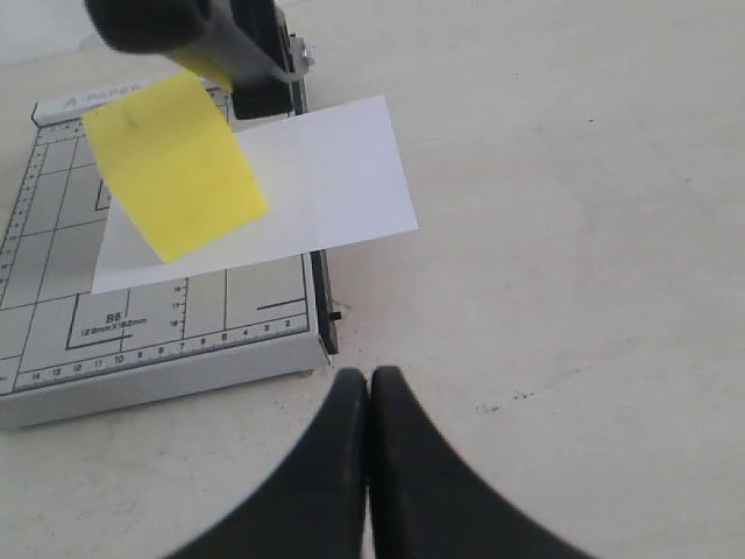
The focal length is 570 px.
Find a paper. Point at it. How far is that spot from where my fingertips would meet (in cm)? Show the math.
Where the fingertips would meet: pixel (368, 409), depth: about 12.0 cm
Paper: pixel (171, 163), depth: about 25.9 cm
Ahead = object depth - fingertip depth = 25.9 - 12.0 = 13.9 cm
Right of the fingertips: about -8.9 cm
Down from the fingertips: about -7.4 cm
Straight-line distance = sqrt(ahead^2 + right^2 + down^2) = sqrt(13.9^2 + (-8.9)^2 + (-7.4)^2) = 18.1 cm
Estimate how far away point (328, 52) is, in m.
0.447
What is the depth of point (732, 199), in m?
0.306
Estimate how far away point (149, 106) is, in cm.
27.9
